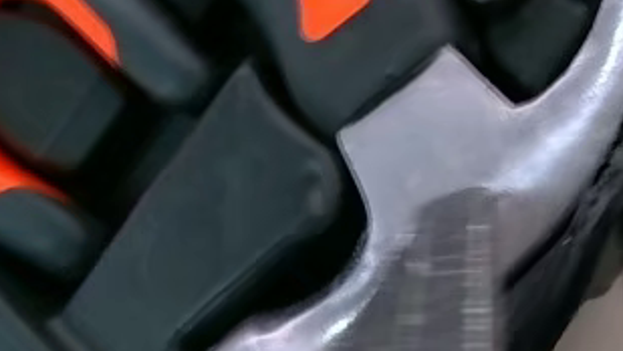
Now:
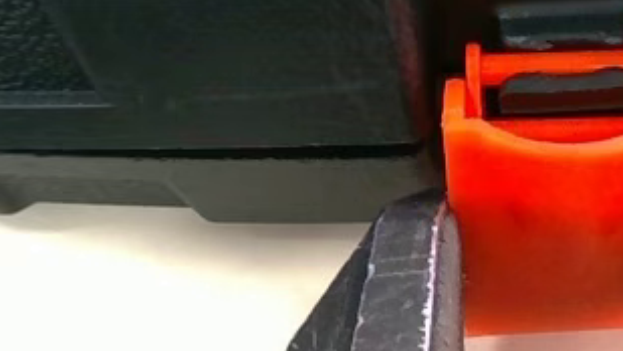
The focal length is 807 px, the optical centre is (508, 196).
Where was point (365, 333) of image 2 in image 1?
on the gripper
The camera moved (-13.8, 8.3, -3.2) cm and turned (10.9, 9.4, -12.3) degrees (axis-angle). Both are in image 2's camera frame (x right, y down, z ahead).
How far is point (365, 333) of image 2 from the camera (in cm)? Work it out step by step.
Same point in image 1: it moves with the camera, so can't triangulate
Estimated depth ≈ 6.8 cm
